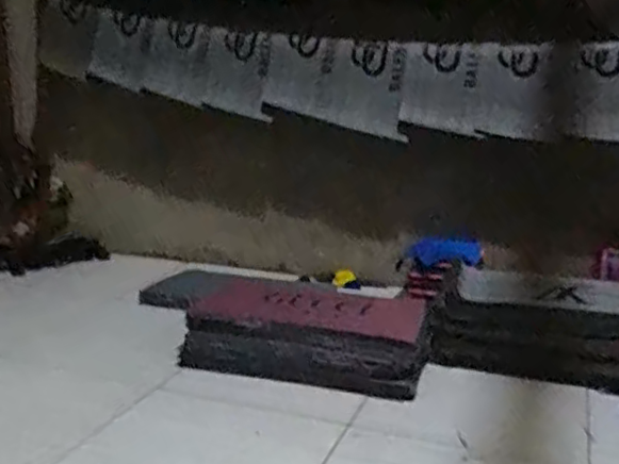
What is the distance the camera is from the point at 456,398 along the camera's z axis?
127.1cm

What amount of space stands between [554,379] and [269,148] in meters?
1.167

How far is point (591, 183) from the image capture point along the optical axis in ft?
5.778

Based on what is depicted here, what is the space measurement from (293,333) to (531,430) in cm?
49.5

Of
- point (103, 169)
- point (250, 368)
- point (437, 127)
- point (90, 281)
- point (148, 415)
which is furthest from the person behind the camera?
point (103, 169)

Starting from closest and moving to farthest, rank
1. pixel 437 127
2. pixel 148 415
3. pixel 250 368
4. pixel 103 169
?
pixel 148 415 < pixel 250 368 < pixel 437 127 < pixel 103 169

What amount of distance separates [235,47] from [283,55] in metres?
0.156

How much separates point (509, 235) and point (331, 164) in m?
0.568

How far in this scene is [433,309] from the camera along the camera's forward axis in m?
1.388

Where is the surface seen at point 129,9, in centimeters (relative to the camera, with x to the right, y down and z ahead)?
(-52.0, -64.5, 196.0)

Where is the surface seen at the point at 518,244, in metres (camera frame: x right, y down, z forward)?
(0.591, 0.035, 1.881)

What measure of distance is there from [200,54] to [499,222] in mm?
1004

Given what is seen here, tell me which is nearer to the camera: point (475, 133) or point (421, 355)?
point (421, 355)

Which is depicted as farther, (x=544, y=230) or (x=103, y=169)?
(x=103, y=169)

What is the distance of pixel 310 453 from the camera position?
3.680ft

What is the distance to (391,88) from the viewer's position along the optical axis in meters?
1.773

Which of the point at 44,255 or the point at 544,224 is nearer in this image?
the point at 544,224

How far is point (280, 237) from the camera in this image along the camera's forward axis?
7.330 ft

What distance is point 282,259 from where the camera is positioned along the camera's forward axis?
7.343ft

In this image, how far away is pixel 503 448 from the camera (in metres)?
1.122

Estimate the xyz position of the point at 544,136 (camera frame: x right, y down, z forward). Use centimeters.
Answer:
(60.7, -24.6, 171.1)

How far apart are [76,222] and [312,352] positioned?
1.353m

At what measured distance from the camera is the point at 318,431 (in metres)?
1.187
